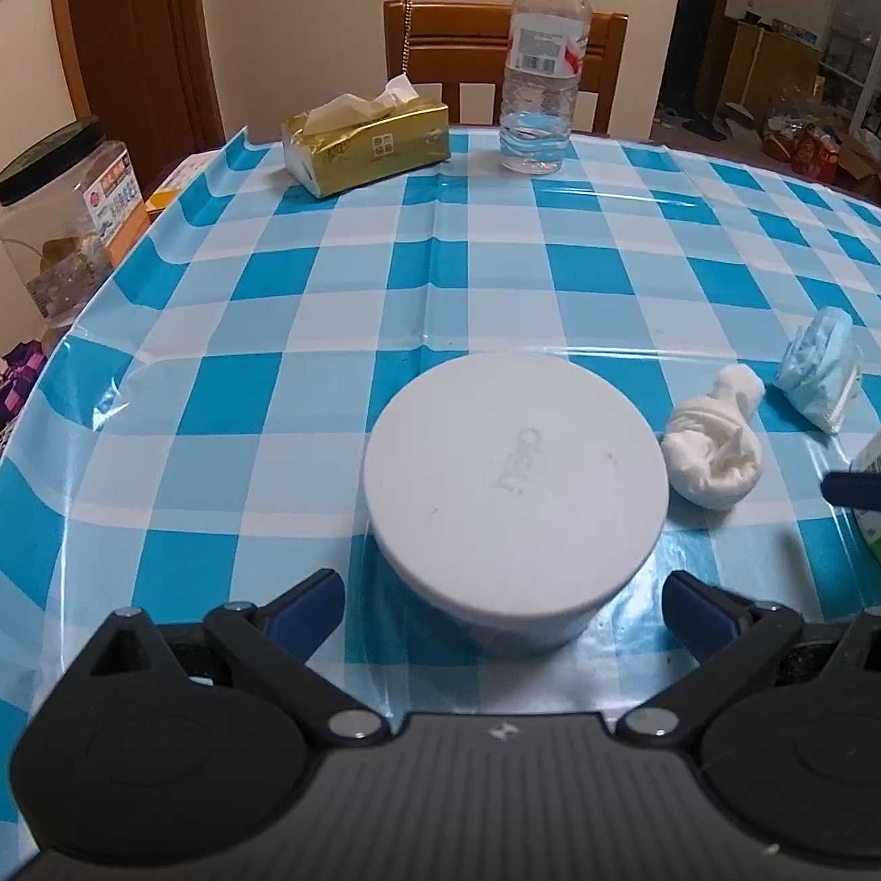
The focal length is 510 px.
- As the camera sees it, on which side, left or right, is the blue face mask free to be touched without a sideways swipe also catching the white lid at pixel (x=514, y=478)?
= right
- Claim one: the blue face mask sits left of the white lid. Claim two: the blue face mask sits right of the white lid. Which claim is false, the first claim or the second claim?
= the first claim
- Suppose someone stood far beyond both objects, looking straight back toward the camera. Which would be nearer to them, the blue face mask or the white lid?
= the blue face mask
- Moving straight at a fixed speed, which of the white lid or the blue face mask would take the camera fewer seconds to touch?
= the white lid
